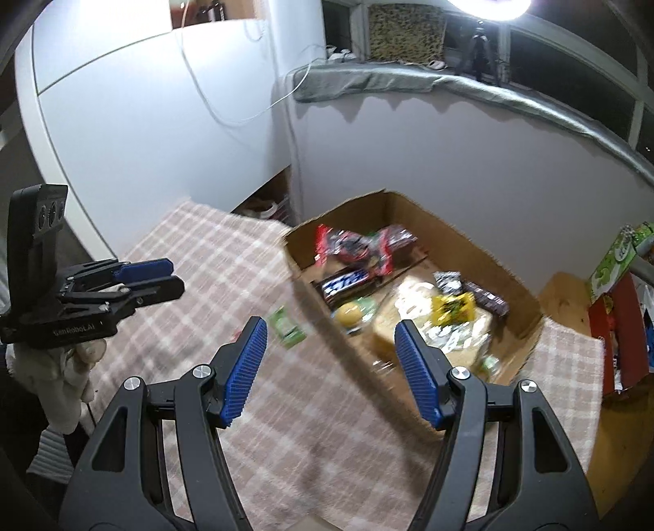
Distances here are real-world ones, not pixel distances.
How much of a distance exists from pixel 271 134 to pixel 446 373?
77.6 centimetres

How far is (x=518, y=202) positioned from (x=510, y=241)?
0.13 meters

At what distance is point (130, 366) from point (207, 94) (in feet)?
1.86

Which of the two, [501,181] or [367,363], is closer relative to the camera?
[367,363]

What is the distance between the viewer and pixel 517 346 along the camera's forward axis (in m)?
0.20

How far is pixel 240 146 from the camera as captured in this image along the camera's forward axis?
610 millimetres

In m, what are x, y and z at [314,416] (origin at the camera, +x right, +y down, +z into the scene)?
(-0.013, 0.146, 0.200)

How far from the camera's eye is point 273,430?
0.624 feet

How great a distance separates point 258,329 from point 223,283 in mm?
242

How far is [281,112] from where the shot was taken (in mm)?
686

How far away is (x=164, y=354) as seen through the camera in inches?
9.63

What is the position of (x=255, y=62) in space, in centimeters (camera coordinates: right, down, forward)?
(-19.9, -53.5, 51.4)

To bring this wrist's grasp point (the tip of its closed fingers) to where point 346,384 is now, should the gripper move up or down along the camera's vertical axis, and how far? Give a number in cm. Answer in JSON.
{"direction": "down", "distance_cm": 8.5}

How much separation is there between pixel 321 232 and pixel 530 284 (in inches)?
30.00

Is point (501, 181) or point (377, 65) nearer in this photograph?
point (501, 181)

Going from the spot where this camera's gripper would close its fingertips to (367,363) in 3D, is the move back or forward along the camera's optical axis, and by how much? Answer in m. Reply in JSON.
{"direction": "forward", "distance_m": 0.043}

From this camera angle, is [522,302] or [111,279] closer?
[111,279]

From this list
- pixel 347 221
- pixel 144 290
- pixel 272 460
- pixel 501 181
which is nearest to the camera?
pixel 144 290

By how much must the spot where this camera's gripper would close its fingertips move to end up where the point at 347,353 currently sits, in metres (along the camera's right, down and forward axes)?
(0.018, 0.060, 0.113)

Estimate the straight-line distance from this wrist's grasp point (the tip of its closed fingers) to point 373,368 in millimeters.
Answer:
66

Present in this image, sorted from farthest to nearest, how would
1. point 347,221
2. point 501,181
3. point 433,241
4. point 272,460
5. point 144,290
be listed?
point 501,181
point 347,221
point 433,241
point 272,460
point 144,290

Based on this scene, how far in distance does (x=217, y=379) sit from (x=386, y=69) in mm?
678

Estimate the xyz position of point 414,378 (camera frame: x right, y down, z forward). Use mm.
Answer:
(32, 45, 82)

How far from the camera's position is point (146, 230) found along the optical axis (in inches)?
16.97

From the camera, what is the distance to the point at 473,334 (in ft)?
0.64

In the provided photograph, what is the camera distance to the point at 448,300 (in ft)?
0.69

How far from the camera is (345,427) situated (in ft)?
0.62
